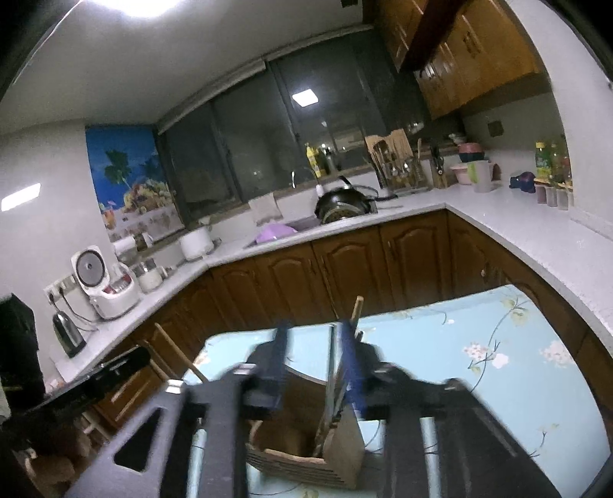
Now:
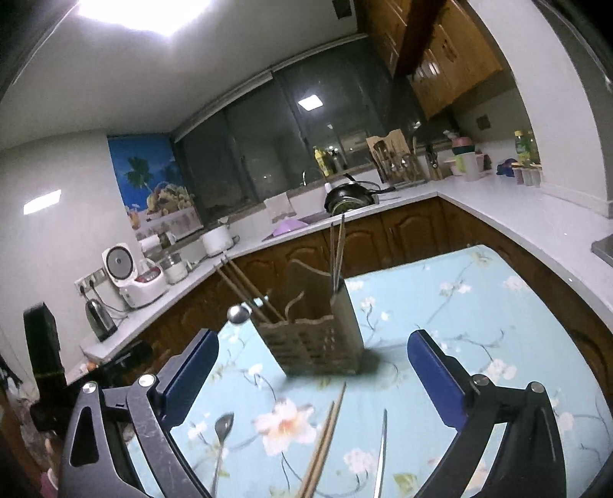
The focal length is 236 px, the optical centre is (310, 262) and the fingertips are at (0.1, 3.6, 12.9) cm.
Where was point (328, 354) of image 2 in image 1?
[317, 478]
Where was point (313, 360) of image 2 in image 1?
[297, 476]
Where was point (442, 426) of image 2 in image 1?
out of view
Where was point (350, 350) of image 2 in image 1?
[345, 475]
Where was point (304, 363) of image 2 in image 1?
[286, 474]
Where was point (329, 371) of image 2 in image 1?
[316, 483]
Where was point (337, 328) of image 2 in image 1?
[331, 466]
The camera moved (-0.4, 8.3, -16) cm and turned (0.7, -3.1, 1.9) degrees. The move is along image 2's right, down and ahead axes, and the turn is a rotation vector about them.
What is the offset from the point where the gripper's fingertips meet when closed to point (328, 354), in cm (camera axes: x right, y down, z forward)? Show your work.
Match in image 1: (317, 478)
Lens distortion: too large to triangulate
Depth ≈ 32.0 cm
Right of the camera ≈ 2.6 cm
Down from the camera ≈ 13.2 cm
From the fingertips = (right, down, depth) - fingertips = (2.6, 13.2, 32.0) - (0.1, 3.6, 12.9) = (2.5, 9.6, 19.1) cm
Between the fingers? no
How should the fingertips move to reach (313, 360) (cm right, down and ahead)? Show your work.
Match in image 1: (297, 476)
Lens distortion: too large to triangulate
Depth ≈ 33.4 cm
Right of the camera ≈ 0.4 cm
Down from the camera ≈ 14.7 cm
From the fingertips = (right, down, depth) - fingertips = (0.4, 14.7, 33.4) - (0.1, 3.6, 12.9) = (0.3, 11.1, 20.5) cm
Between the fingers? no
